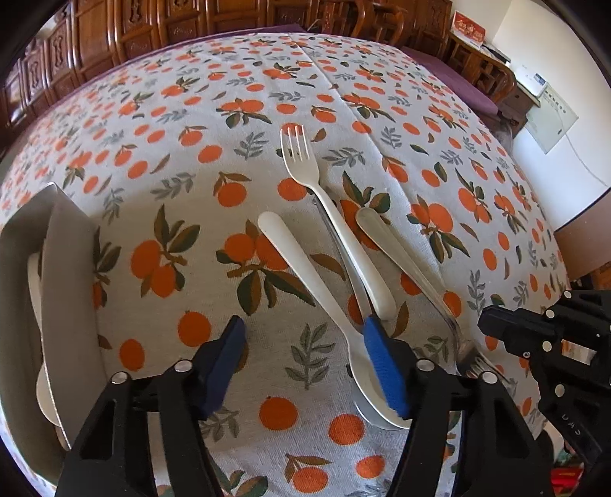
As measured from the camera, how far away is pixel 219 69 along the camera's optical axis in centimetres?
23.7

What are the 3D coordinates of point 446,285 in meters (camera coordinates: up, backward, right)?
(-0.019, -0.151, 0.104)

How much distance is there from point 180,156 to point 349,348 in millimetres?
197

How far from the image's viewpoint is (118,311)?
4.60 inches

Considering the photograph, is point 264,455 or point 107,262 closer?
point 264,455

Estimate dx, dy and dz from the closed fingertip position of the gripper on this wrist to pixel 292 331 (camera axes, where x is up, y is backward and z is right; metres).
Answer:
(-0.005, 0.002, -0.007)

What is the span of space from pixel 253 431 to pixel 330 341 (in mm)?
70

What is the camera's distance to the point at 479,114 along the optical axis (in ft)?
2.115

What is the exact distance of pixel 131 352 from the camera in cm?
10.9

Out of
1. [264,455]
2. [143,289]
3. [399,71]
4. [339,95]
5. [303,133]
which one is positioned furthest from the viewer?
[399,71]

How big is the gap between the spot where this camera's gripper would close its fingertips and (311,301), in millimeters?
12

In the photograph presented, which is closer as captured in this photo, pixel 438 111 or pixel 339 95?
pixel 339 95

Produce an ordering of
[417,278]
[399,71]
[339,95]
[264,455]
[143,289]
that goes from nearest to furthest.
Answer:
[264,455], [143,289], [417,278], [339,95], [399,71]

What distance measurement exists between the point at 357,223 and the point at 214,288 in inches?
4.06

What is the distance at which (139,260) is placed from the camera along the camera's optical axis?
131 mm

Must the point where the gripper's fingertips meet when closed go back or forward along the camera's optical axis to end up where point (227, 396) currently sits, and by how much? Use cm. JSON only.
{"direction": "back", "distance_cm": 2.0}

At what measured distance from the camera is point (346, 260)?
0.486ft

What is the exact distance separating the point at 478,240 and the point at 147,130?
0.347 metres

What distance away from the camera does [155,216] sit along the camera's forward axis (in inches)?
5.69

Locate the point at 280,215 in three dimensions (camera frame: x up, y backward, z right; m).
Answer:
(0.030, -0.155, -0.017)

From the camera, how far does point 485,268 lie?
16.2cm

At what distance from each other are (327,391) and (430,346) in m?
0.075

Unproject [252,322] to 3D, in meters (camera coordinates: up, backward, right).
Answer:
(-0.035, -0.128, -0.030)

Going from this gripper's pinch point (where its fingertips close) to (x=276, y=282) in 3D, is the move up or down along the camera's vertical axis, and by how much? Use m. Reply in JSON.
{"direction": "up", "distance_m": 0.021}

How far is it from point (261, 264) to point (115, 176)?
17.0 cm

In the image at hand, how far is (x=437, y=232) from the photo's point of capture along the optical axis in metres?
0.168

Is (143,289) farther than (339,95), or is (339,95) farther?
(339,95)
